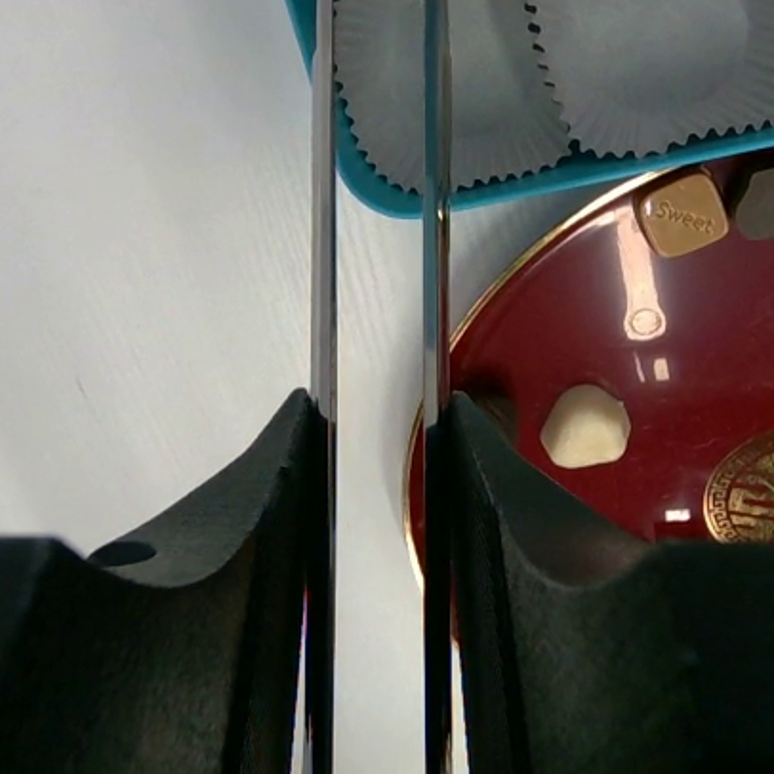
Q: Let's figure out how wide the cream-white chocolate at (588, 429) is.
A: 30 millimetres
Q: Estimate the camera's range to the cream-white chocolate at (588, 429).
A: 273 millimetres, roughly.
